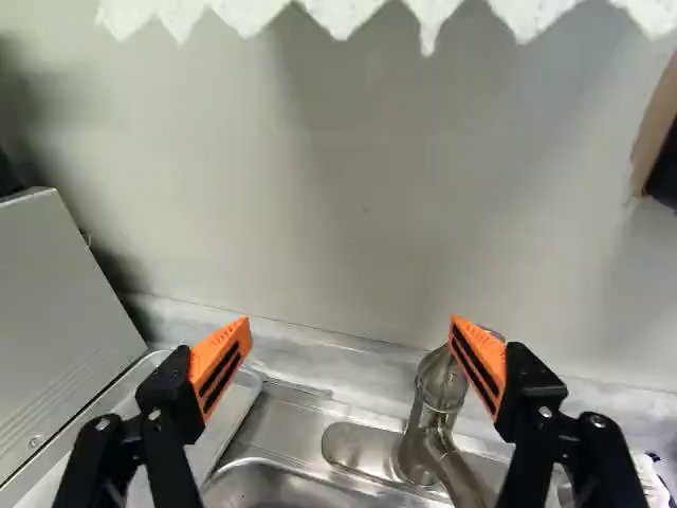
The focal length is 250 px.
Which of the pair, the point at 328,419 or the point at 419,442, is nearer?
the point at 419,442

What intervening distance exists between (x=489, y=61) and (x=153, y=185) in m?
0.41

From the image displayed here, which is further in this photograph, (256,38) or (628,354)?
(628,354)

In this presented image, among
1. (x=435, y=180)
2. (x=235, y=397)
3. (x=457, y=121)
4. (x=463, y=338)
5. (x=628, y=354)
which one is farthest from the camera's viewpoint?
(x=235, y=397)

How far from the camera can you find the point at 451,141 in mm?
232

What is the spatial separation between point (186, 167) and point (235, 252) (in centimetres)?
12.4

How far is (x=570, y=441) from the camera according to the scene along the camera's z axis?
99mm

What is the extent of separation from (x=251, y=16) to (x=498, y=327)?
16.71 inches

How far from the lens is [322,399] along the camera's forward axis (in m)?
0.40

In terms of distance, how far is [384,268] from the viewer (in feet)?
1.05

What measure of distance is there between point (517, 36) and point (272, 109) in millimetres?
219

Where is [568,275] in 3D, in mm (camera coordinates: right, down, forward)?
(236, 11, 265)

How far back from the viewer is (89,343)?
0.36 meters

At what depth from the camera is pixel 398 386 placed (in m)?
0.38

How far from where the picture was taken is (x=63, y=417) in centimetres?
33.5

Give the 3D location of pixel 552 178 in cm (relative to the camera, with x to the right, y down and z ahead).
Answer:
(18.6, -7.9, 22.5)

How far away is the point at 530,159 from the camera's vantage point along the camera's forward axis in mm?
222

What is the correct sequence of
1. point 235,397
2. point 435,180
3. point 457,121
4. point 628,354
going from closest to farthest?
1. point 457,121
2. point 435,180
3. point 628,354
4. point 235,397

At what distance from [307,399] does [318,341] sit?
0.10 meters

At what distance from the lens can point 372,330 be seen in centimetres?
37.8

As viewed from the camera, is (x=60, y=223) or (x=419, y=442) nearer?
(x=419, y=442)

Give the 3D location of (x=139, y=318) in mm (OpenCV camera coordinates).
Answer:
(-397, 100, 477)

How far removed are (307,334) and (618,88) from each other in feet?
1.40
